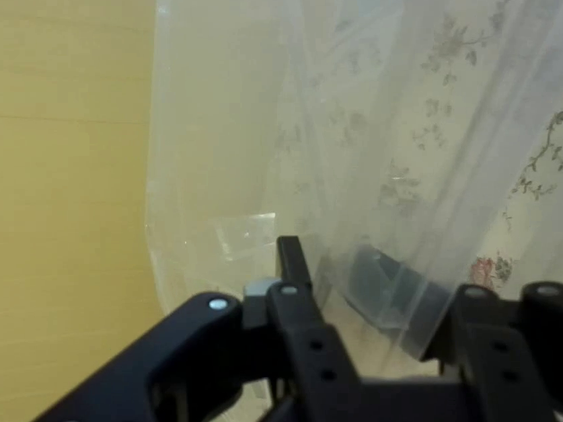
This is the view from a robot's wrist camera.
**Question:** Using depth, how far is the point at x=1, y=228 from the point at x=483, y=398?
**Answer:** 92.3 cm

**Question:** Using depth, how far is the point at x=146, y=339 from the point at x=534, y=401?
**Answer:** 7.3 cm

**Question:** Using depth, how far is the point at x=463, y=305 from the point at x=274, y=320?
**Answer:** 4.6 cm

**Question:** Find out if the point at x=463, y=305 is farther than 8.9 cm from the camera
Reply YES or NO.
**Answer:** YES

